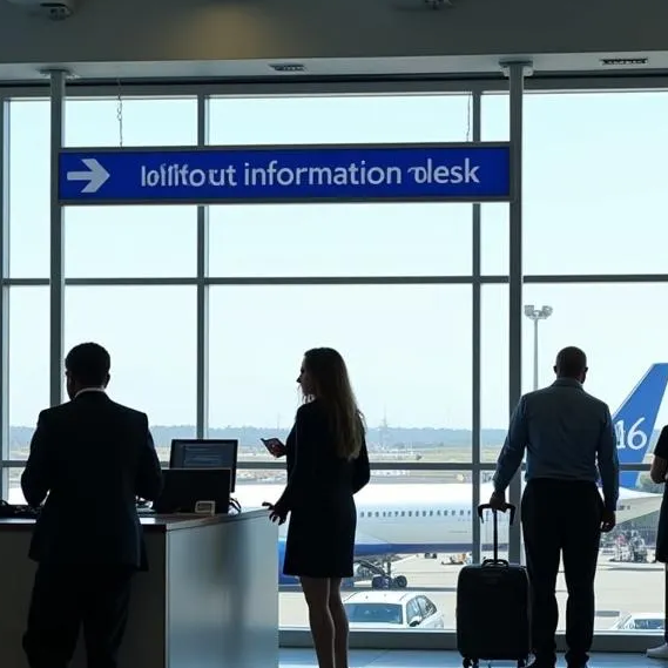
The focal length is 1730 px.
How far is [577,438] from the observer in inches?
353

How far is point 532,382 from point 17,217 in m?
3.47

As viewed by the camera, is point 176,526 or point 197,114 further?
point 197,114

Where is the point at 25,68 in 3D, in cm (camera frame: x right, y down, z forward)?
(-189, -163, 1062)

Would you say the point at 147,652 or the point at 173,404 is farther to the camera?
the point at 173,404

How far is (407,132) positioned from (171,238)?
1.64m

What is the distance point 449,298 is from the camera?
11.0m

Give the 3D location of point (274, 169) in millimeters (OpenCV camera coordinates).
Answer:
(-349, -952, 10106)

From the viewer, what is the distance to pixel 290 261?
1107 cm

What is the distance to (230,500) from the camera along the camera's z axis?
7.77 metres

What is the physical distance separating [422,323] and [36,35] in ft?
9.74

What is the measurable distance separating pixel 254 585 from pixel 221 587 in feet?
2.07

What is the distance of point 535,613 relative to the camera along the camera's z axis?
9121 millimetres

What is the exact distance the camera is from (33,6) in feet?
33.9

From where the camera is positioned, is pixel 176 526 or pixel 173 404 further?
pixel 173 404

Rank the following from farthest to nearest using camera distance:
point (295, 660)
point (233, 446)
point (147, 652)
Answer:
point (295, 660)
point (233, 446)
point (147, 652)

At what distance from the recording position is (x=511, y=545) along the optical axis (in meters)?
10.5

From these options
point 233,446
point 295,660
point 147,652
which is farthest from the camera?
point 295,660

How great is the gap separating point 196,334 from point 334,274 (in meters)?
0.96

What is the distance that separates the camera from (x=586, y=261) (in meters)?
10.9

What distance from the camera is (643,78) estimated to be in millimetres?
10903

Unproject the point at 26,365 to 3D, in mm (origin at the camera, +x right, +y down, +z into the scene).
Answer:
(-1996, 203, 11169)

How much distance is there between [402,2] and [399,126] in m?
1.02
